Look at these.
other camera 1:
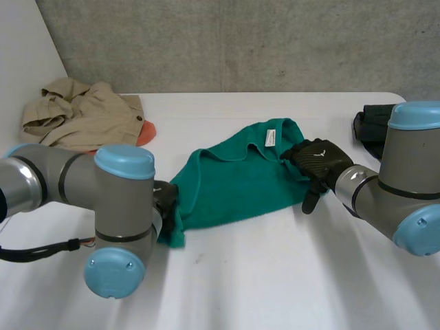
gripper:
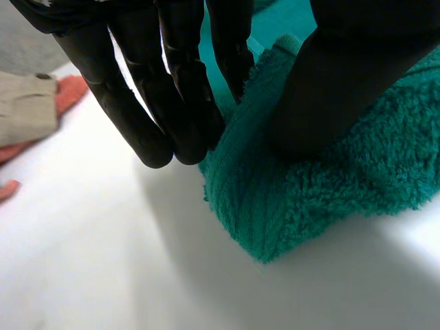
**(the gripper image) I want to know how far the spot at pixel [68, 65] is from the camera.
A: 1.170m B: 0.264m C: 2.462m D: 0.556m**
D

